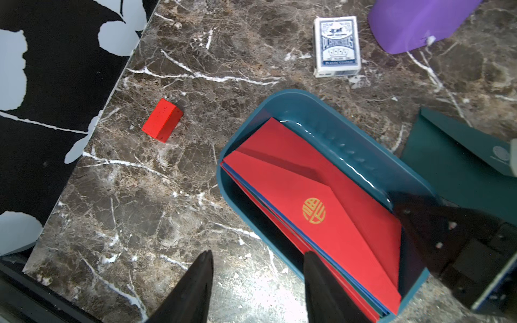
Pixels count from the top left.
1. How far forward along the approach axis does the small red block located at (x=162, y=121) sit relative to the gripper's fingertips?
About 8.3 in
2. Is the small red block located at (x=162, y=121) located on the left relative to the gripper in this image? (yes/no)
Yes
